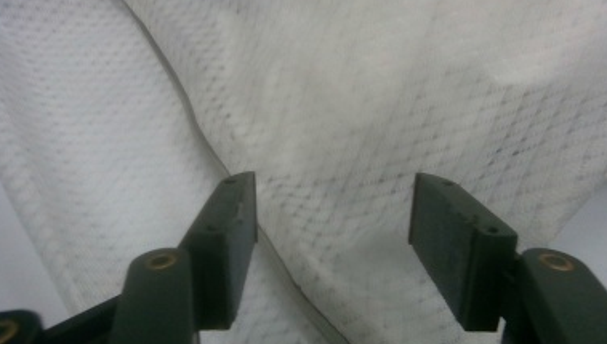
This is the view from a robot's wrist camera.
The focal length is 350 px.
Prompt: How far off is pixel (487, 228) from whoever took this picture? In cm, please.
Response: Approx. 7.3 cm.

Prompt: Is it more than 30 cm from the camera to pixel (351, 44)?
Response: No.

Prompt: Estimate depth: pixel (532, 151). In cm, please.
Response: Approx. 14.0 cm.

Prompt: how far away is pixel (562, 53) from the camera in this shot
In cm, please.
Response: Approx. 13.6 cm.

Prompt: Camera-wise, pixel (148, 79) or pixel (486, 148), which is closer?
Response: Pixel (486, 148).

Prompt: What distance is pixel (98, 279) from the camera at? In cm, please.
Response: Approx. 14.4 cm.

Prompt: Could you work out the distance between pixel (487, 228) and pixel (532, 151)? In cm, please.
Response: Approx. 8.8 cm.

